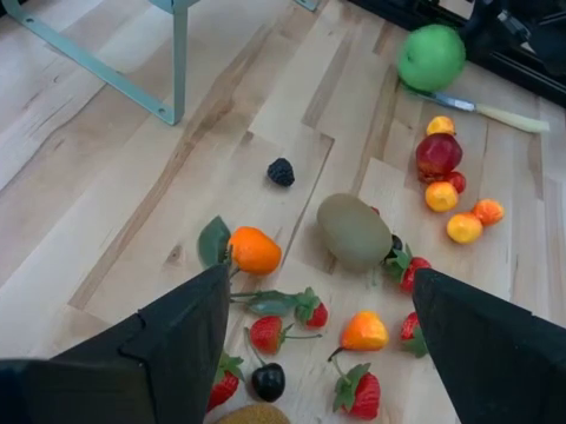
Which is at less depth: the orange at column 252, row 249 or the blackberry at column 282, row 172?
orange

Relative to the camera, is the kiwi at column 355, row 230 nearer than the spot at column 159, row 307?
no

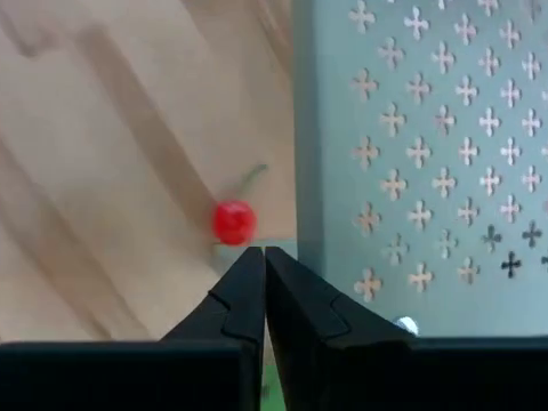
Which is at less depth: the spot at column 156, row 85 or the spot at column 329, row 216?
spot at column 329, row 216

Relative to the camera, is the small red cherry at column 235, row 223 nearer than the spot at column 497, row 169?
no

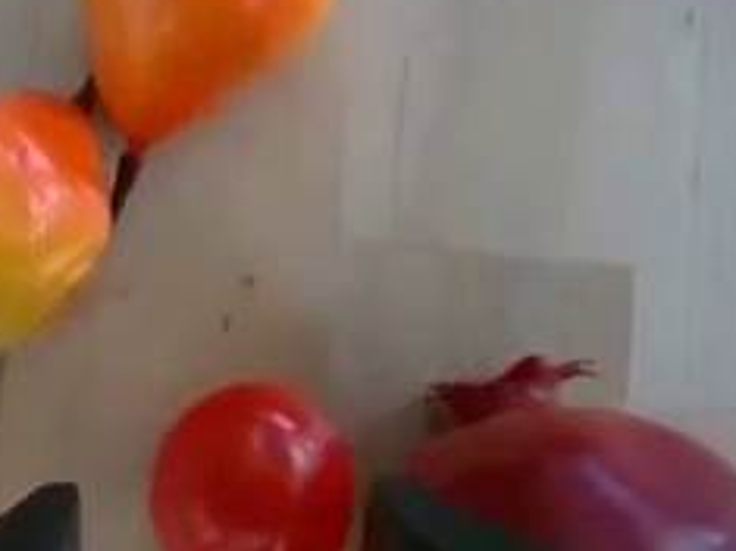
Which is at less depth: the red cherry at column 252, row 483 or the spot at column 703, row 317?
red cherry at column 252, row 483

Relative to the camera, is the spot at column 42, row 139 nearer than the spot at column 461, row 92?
yes

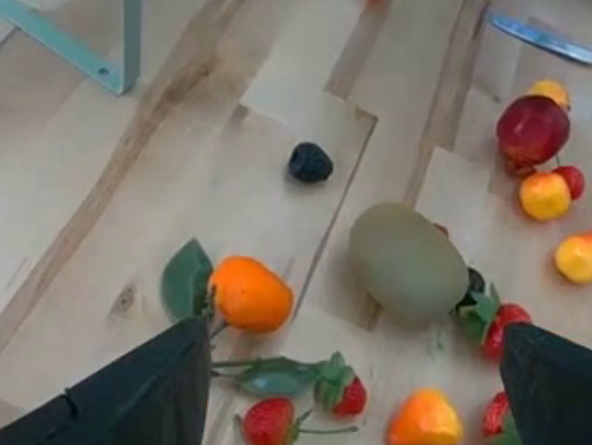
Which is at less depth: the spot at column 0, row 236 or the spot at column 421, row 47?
spot at column 0, row 236

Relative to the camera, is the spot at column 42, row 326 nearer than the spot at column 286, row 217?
yes

